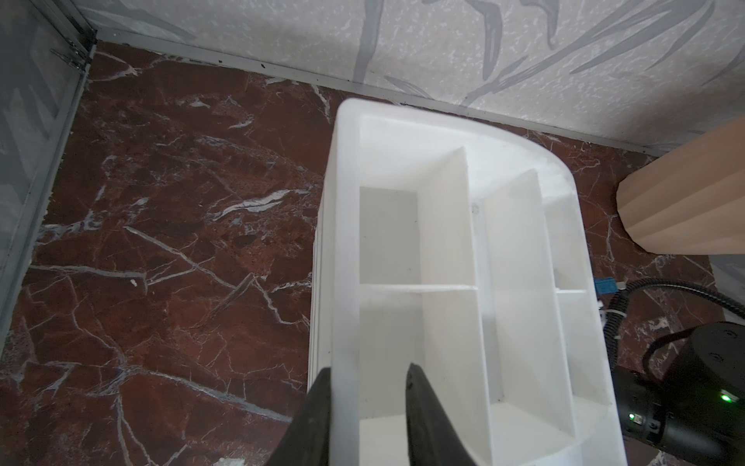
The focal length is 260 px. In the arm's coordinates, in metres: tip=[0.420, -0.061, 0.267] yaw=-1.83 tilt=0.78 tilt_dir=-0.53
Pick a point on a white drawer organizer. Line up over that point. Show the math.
White drawer organizer: at (485, 251)
Going straight down, the gripper lands at: (319, 331)
Error right in the picture ≈ 0.097 m
Error up in the picture ≈ 0.061 m
Picture right, in the arm's axes = (cos(yaw), sin(yaw)) = (cos(-1.83), sin(-1.83)) = (-0.256, -0.967)
Picture up, in the arm's axes = (-sin(yaw), cos(yaw)) = (0.967, -0.256)
Move = error right * picture right + error up * picture up = 0.097 * (-0.256, -0.967) + 0.061 * (0.967, -0.256) = (0.034, -0.109) m
Target = tip + move = (0.420, -0.061) + (0.034, -0.109) = (0.454, -0.170) m
Distance to move = sqrt(0.034^2 + (-0.109)^2) = 0.114 m
Lined up before moving (within 0.02 m)? 0.114 >= 0.02, so no
